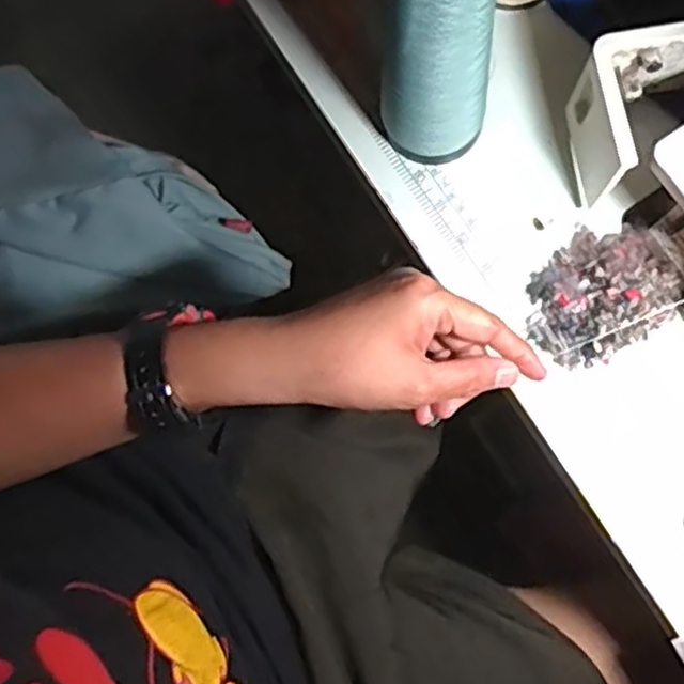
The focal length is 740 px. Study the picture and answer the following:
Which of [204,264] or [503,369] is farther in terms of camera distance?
[204,264]

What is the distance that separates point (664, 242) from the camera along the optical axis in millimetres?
436

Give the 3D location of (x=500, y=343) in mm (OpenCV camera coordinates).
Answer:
(81, 0, 373)

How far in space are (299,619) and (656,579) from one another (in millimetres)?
209

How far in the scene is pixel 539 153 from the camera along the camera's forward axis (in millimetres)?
468

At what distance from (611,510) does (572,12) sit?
317 millimetres

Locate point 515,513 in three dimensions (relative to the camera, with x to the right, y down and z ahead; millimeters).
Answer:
(249, 238, 1068)

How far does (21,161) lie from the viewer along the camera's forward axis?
0.649m

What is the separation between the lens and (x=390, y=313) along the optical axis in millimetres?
354

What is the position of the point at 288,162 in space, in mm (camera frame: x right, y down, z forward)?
(-85, -294, 1196)

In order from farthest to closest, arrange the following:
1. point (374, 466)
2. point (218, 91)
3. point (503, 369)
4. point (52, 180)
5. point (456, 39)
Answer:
point (218, 91), point (52, 180), point (374, 466), point (503, 369), point (456, 39)

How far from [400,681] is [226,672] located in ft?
0.423

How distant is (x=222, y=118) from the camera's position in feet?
3.849

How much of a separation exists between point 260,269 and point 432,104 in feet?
0.991

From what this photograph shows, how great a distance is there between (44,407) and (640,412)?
32.6 cm

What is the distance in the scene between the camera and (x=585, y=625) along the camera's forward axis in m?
0.556

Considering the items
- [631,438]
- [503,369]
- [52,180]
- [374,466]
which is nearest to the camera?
[503,369]

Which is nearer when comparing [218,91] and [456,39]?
[456,39]

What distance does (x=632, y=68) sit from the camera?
397mm

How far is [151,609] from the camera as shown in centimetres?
38.0

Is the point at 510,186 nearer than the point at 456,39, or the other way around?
the point at 456,39

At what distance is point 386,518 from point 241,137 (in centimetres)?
80.2

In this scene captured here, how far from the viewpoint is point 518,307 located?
45.1cm
